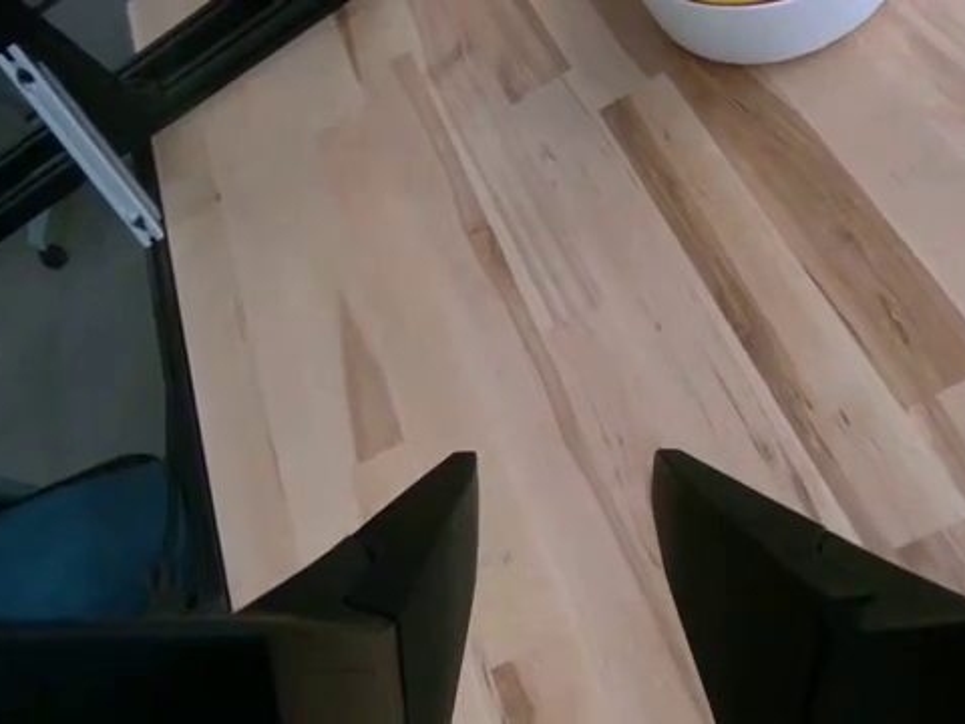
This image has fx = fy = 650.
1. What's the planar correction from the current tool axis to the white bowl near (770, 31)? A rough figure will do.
Right: 12 cm and up: 10 cm
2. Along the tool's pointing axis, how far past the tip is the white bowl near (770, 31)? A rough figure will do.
27 cm
